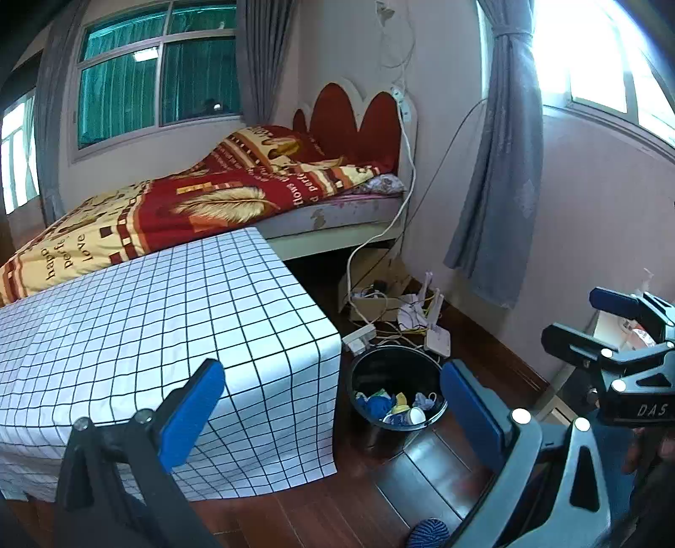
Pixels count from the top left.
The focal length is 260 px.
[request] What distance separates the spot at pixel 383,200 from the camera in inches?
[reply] Estimated at 40.3 inches.
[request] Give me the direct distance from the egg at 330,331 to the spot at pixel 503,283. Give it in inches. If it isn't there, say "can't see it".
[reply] can't see it
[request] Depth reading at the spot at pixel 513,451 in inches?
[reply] The spot at pixel 513,451 sits about 2.0 inches away.
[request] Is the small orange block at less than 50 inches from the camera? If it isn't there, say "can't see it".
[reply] can't see it
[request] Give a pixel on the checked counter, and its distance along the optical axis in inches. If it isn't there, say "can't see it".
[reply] 148,321, 15.1 inches
